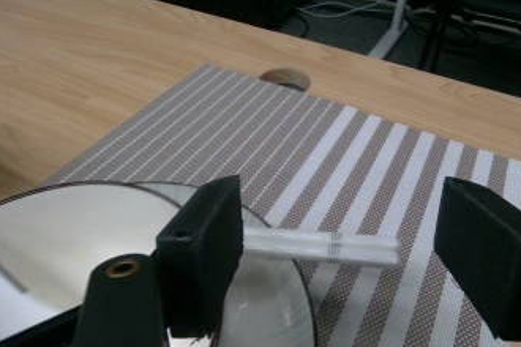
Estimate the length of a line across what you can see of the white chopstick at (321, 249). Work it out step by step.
Actual size ≈ 1.4 cm
Opposite edges: (320, 260), (323, 232)
Apparent size = √((323 - 320)² + (260 - 232)²) = 28 px
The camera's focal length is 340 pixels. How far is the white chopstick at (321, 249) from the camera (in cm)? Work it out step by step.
Distance from the camera = focal length × actual size / apparent size = 340 × 1.4 / 28 = 17.0 cm
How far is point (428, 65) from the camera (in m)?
1.501
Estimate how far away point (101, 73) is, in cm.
32.6
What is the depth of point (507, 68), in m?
1.479
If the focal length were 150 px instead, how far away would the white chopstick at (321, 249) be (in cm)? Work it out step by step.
Distance from the camera = focal length × actual size / apparent size = 150 × 1.4 / 28 = 7.5 cm
